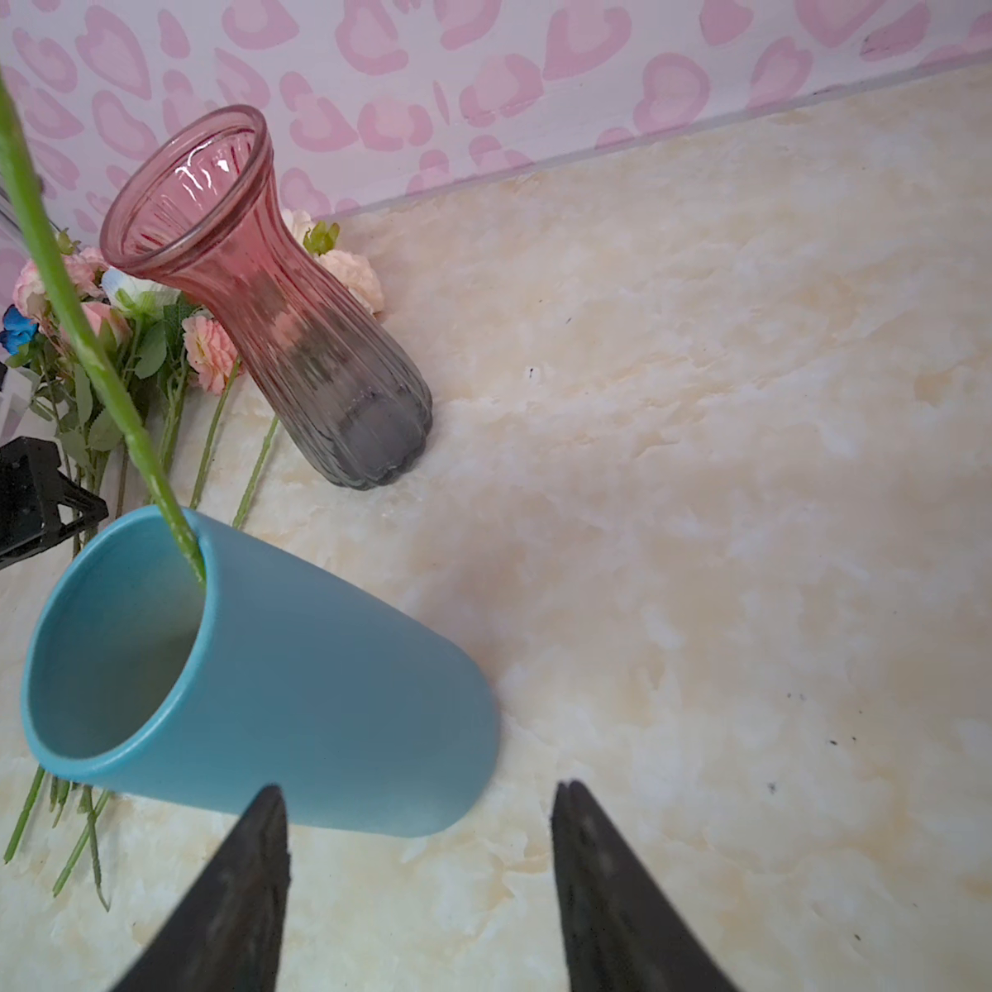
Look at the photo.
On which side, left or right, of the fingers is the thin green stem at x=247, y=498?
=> left
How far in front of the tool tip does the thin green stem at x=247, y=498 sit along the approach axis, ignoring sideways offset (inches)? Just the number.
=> 13.8
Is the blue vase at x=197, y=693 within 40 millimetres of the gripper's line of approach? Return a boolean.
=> False
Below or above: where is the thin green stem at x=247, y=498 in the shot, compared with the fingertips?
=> Above
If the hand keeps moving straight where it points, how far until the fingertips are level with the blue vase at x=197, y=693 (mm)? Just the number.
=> 40
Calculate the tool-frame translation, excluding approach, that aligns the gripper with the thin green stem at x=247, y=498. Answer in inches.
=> left 5.3, down 4.7
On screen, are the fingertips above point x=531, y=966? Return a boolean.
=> True
